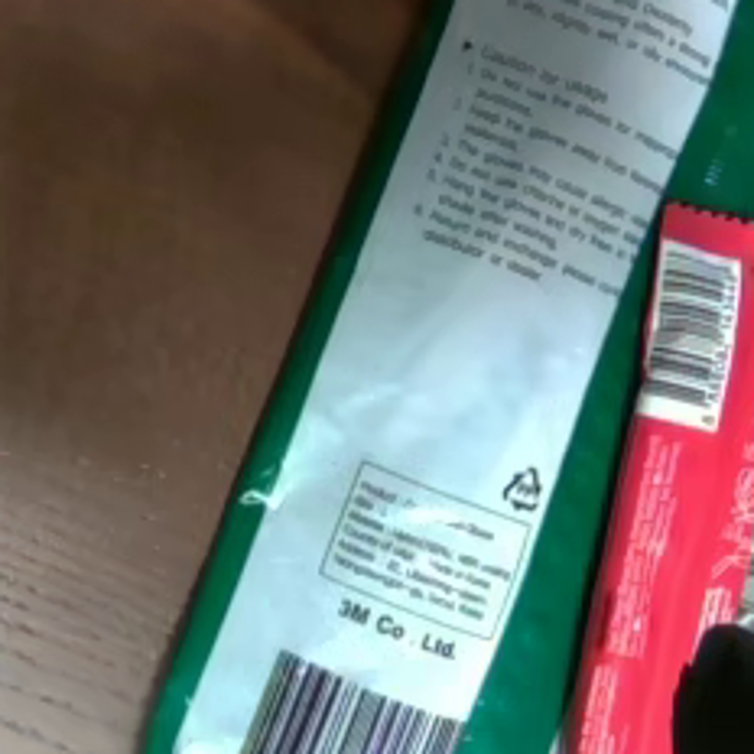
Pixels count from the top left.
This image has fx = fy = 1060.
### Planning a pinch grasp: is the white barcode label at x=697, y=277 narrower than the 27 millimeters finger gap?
Yes.

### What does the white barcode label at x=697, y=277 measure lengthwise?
I'd guess 32 millimeters.

